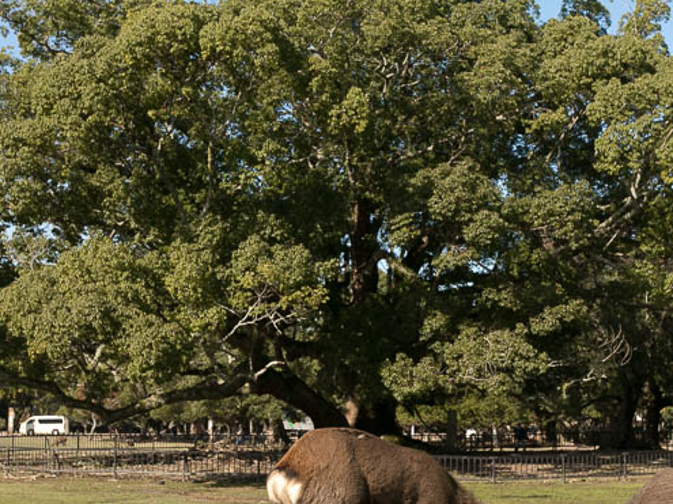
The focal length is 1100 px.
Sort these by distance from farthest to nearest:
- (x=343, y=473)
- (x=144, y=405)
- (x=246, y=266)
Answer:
(x=144, y=405) → (x=246, y=266) → (x=343, y=473)

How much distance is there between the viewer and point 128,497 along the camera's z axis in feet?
88.1

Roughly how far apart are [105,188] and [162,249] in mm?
2482

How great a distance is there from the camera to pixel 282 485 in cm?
841

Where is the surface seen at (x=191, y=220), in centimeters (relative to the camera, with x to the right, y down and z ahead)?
(-408, -88, 3089)

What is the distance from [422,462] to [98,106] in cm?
2186

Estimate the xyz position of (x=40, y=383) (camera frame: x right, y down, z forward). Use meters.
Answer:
(-9.47, 4.21, 35.29)

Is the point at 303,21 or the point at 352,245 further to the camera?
the point at 352,245

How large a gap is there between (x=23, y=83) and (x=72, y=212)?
14.8 ft

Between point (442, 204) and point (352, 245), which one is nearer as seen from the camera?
point (442, 204)

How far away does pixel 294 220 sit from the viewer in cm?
3142

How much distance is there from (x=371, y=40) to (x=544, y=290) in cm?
950

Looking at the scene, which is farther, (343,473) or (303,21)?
(303,21)

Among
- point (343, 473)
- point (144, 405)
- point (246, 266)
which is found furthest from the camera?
point (144, 405)

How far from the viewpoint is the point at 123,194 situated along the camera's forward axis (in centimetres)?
3098

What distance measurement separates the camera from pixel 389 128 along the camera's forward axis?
34.5m

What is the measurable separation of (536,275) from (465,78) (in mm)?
7164

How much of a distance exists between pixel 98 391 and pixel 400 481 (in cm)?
2723

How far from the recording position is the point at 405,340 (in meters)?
34.5

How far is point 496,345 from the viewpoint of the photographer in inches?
1256

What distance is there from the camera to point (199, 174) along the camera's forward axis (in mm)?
31930

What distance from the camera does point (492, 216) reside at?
31445 mm

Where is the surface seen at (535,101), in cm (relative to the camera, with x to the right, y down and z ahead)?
(642, -488, 3543)
